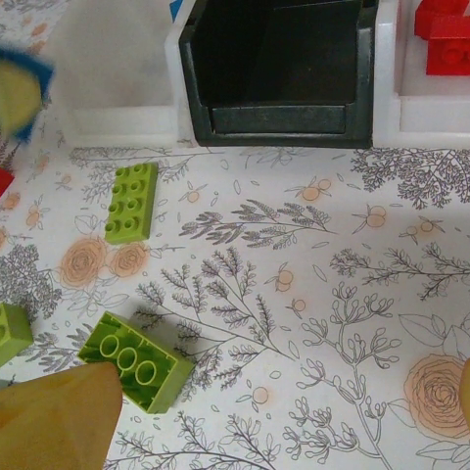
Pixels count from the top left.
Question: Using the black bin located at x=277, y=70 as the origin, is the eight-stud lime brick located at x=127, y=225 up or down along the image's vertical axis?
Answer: down

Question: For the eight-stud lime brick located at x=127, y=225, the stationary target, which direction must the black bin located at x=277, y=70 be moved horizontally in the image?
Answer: left

